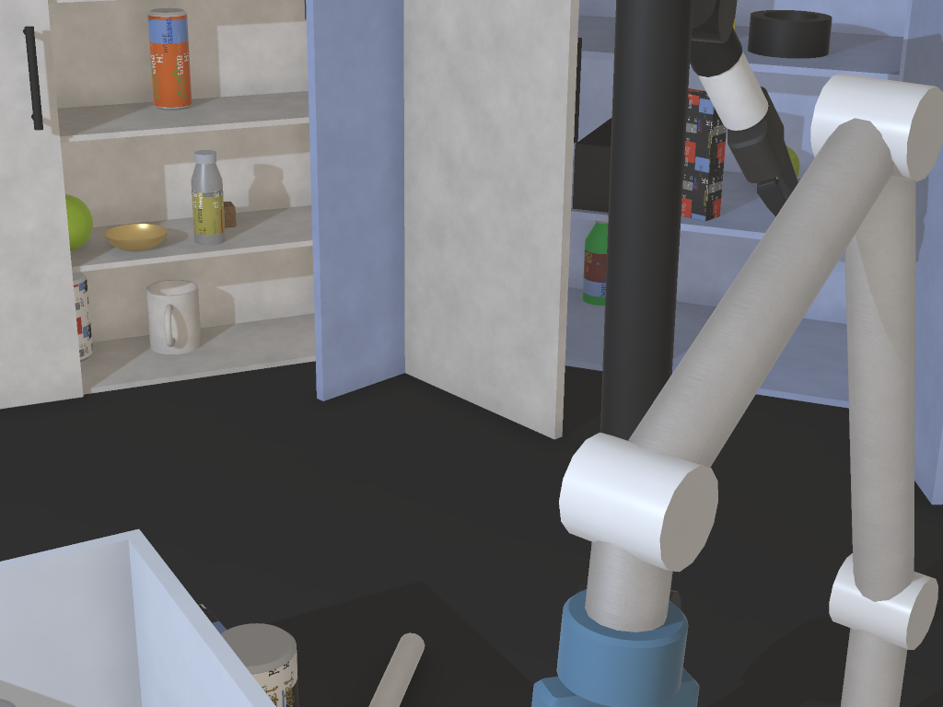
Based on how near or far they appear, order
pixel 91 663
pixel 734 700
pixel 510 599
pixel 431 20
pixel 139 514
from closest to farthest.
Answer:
pixel 91 663
pixel 734 700
pixel 510 599
pixel 139 514
pixel 431 20

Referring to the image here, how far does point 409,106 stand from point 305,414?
17.07 inches

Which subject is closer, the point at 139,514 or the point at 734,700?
the point at 734,700

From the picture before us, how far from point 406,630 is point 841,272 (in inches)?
43.36

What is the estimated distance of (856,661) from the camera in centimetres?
120.6

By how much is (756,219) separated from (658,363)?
1019 millimetres

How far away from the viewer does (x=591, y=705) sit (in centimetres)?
83.8

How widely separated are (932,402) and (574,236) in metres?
0.82

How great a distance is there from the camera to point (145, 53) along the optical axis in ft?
6.75

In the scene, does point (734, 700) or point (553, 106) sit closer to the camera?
point (734, 700)

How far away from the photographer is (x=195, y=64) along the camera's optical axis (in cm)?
209.3

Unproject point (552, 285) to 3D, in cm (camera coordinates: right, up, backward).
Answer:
(10.1, 8.4, -181.4)

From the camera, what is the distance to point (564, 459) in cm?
183.0

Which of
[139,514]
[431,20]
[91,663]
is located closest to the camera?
[91,663]

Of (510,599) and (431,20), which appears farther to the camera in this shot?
(431,20)

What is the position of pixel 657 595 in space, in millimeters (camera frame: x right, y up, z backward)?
(104, -136, -819)

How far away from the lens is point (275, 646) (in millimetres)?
1224

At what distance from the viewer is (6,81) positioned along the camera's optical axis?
1810 mm

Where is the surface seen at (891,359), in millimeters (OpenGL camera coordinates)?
(299, -4, -1039)

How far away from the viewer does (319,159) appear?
6.126ft

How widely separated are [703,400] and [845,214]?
0.17m

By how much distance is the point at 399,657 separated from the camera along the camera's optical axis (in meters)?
1.36

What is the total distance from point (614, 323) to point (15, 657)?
54.1cm
